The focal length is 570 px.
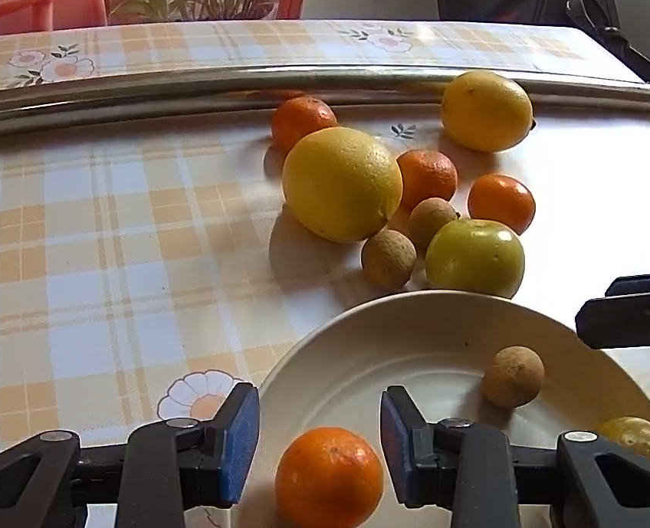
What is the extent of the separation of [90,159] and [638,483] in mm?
281

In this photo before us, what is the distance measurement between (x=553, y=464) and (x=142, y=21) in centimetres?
78.5

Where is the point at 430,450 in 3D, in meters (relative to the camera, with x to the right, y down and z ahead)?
(0.020, 0.035, 0.102)

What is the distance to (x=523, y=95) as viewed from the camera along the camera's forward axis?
1.067ft

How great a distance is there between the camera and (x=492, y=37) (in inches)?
19.73

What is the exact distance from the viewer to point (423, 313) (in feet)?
0.74

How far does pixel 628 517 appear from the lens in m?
0.06

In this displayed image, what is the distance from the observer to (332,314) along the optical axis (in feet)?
0.80

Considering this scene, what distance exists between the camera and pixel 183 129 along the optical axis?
310mm

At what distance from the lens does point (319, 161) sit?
0.25 metres

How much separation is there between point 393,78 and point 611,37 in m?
0.62

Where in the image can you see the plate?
(428, 315)

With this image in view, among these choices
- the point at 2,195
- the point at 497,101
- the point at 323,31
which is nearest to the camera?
the point at 2,195

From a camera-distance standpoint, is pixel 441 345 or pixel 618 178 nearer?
pixel 441 345

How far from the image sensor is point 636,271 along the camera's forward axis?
12.32 inches

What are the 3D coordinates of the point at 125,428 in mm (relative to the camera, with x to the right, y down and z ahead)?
(-71, 59, 191)

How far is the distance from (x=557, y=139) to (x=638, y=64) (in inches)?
25.44
